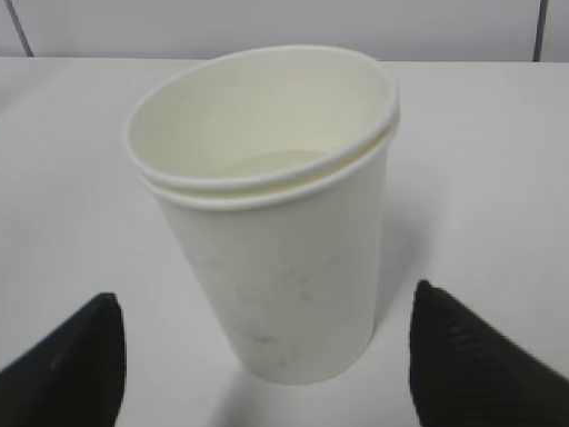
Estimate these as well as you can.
[INFO] the cup seen at column 275, row 251 depth estimate: 13.0 cm
[INFO] estimated 3D distance, the cup seen at column 275, row 251 to the surface at column 209, row 169: 6.1 cm
[INFO] depth at the surface at column 209, row 169: 18.1 cm
[INFO] the surface at column 116, row 355 depth from viewpoint: 11.2 cm
[INFO] the surface at column 485, row 26 vs the surface at column 268, row 69 farther: the surface at column 485, row 26
[INFO] the surface at column 457, row 67 camera range: 34.1 cm
[INFO] straight-line distance the surface at column 485, row 26 to the surface at column 457, row 67: 3.2 cm
[INFO] straight-line distance the surface at column 346, row 26 to the surface at column 319, row 177: 28.2 cm
